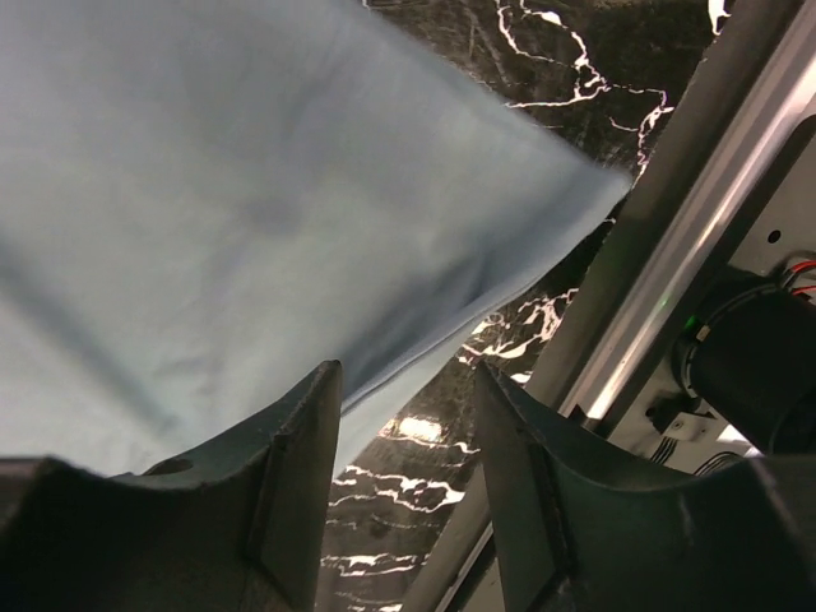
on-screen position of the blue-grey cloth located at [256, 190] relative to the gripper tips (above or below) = Above.
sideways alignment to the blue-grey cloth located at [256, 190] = 5.4 centimeters to the left.
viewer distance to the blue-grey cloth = 18.0 centimeters.
